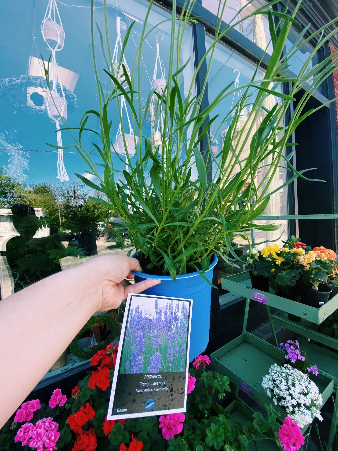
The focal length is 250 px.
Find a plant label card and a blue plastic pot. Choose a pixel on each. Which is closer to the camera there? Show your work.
Plant label card: pixel (152, 357), depth ≈ 37.4 cm
Blue plastic pot: pixel (187, 291), depth ≈ 42.0 cm
Depths: 37.4 < 42.0
Answer: plant label card
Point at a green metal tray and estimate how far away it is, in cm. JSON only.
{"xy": [256, 366], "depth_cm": 81.0}
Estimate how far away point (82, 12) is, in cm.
91.5
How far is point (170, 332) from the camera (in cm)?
38.5
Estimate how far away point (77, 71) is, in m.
0.947
